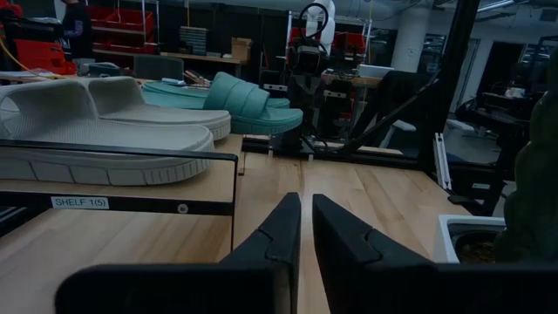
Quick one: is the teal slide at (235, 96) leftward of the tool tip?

yes

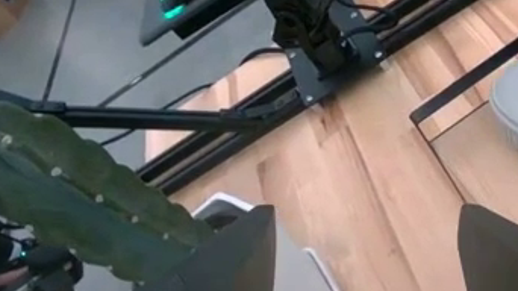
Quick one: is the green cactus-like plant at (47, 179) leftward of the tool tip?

yes

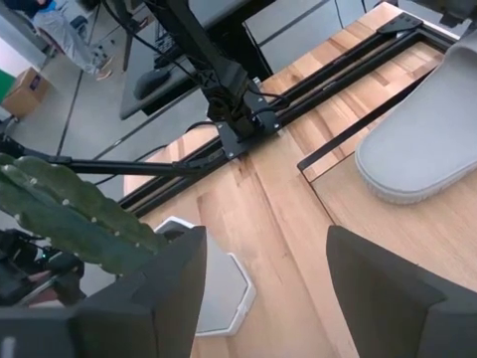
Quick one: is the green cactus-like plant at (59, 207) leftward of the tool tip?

yes

